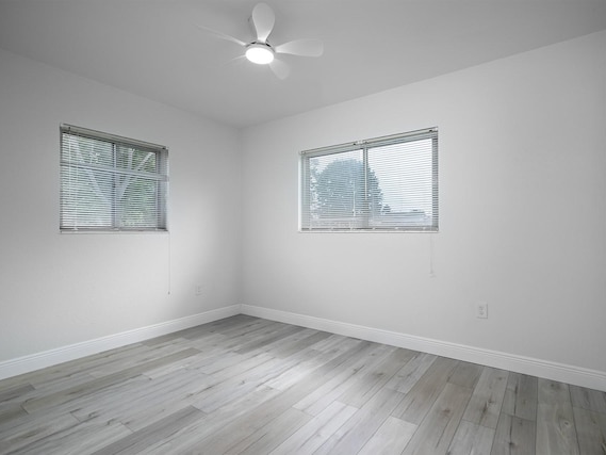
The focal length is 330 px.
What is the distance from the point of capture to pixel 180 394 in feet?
7.52

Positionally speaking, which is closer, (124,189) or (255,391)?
(255,391)

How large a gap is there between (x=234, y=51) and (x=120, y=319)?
2700 mm

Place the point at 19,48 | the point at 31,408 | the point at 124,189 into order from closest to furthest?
the point at 31,408
the point at 19,48
the point at 124,189

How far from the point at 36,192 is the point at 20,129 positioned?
502 mm

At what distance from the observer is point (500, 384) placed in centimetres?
230

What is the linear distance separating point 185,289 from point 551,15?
13.3 ft

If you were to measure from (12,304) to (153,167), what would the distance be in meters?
1.73

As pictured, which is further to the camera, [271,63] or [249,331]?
[249,331]

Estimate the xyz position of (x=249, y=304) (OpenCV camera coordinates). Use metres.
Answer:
(-0.71, 1.03, 4.41)

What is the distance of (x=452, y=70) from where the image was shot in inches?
110

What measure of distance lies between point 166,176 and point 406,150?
8.51 ft

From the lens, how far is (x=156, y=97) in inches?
137

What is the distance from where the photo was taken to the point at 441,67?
274 centimetres

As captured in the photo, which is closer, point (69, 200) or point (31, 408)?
point (31, 408)

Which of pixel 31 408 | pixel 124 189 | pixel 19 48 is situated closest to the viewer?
pixel 31 408

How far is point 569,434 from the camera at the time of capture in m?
1.73

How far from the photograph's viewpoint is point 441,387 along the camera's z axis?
2290mm

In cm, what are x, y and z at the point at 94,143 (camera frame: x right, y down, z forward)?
(-198, -80, 320)

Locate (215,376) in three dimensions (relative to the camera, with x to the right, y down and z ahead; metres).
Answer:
(-0.67, 1.16, 2.56)

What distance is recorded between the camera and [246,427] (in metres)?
1.89

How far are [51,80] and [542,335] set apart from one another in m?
4.47

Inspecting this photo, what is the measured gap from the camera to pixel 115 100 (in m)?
3.27
